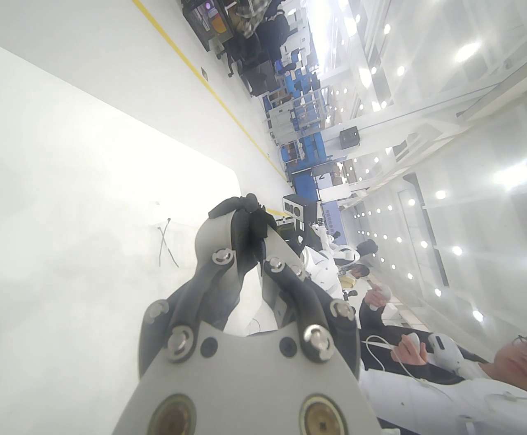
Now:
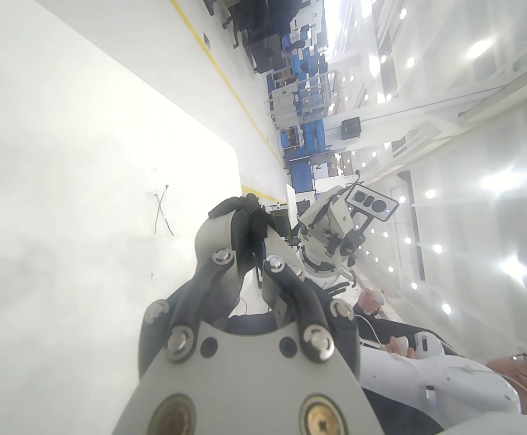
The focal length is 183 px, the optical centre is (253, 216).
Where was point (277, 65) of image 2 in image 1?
[272, 87]
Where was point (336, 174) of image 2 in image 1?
[340, 182]
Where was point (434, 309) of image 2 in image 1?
[464, 317]
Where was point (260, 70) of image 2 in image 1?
[255, 93]
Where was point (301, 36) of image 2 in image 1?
[292, 59]
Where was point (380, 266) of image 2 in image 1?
[398, 273]
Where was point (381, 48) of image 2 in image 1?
[370, 61]
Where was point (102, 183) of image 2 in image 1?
[108, 224]
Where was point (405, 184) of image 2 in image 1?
[412, 187]
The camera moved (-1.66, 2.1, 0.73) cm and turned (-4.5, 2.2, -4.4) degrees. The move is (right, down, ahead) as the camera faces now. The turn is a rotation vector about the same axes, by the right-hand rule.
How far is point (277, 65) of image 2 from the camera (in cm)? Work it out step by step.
In image 1: (272, 87)
Lens distortion: small
With the camera's turn undone = (272, 87) rotated by (4.5, -2.2, 4.4) degrees = (277, 67)
Shift in y = 67 - 65 = 2 px, too small to triangulate
Depth by eye ~ 406.0 cm
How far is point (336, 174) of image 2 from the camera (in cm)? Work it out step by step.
In image 1: (340, 182)
Lens distortion: small
With the camera's turn undone = (340, 182) rotated by (4.5, -2.2, 4.4) degrees = (336, 174)
Shift in x = 336 - 336 = 0 px, too small to triangulate
Depth by eye ~ 608.4 cm
